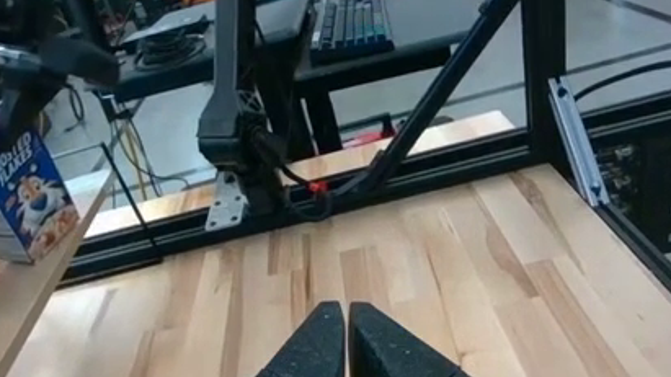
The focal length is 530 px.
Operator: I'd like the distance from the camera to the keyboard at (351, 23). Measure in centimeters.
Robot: 114.0
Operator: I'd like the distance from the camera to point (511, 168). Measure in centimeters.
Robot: 68.2
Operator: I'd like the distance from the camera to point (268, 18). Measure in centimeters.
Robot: 118.4
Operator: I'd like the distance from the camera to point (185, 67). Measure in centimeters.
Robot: 102.8
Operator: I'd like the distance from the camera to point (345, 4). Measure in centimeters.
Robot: 130.5
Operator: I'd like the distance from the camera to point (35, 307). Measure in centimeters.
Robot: 40.1
